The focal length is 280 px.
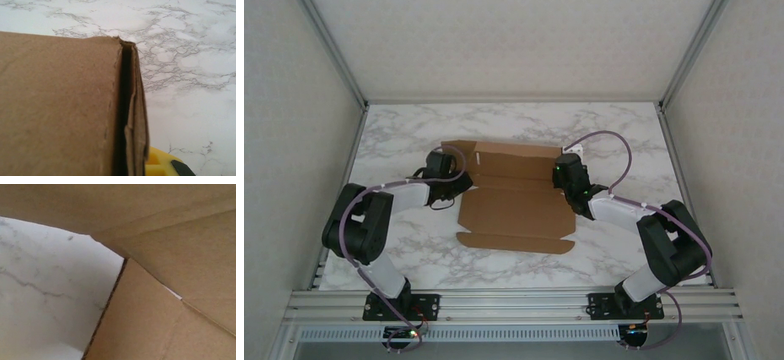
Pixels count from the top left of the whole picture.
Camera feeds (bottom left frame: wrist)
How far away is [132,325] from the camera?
0.116m

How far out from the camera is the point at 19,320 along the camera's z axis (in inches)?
3.53

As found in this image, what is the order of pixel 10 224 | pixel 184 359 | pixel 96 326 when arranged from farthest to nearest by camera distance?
pixel 184 359
pixel 96 326
pixel 10 224

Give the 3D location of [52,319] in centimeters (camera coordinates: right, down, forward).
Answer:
(-2.4, 1.7, 9.7)

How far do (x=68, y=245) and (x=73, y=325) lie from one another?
0.099 feet

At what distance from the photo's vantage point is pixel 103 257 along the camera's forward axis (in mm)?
110

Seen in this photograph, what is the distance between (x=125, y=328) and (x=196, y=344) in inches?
1.79

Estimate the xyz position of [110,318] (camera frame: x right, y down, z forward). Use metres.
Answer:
(-0.003, 0.019, 0.110)

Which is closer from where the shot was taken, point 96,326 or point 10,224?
point 10,224

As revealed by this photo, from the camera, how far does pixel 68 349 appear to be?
0.332ft

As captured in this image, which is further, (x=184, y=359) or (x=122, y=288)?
(x=184, y=359)

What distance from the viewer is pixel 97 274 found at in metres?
0.109

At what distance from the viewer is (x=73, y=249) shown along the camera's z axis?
0.335 feet

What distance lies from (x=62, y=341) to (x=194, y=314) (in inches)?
2.64

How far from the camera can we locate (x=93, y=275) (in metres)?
0.107

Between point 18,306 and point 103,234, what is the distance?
3.7cm

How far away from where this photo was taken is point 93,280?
10.8cm

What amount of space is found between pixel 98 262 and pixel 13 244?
0.034m

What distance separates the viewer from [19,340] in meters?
0.090

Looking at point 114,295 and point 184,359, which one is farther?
point 184,359

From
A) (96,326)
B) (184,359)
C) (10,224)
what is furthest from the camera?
(184,359)

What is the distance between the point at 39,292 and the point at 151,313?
0.051 meters

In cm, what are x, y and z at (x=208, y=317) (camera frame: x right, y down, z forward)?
(4.4, 2.3, 14.2)
